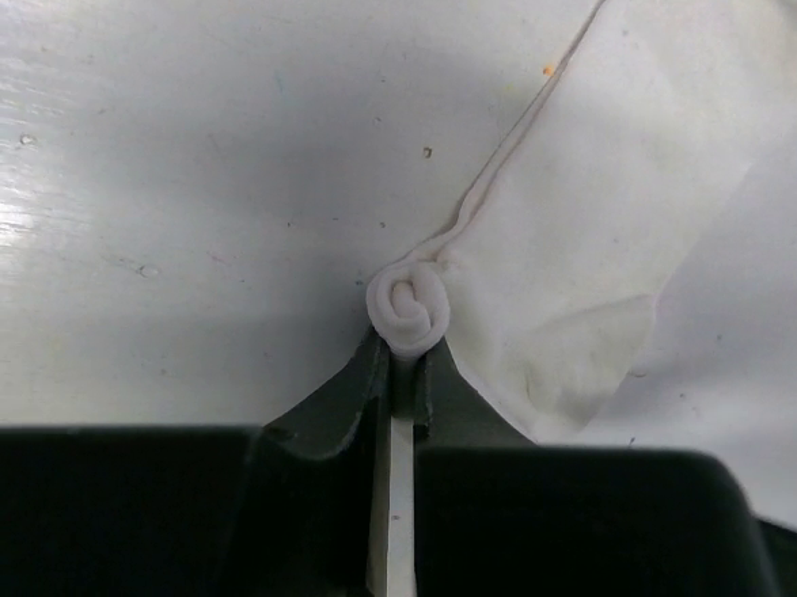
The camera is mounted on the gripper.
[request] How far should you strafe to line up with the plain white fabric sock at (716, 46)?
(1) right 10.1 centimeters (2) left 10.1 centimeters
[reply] (1) right 10.1 centimeters
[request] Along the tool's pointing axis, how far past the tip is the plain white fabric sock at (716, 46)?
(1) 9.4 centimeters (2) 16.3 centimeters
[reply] (1) 9.4 centimeters
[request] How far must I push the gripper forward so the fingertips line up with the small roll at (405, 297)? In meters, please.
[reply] 0.006 meters
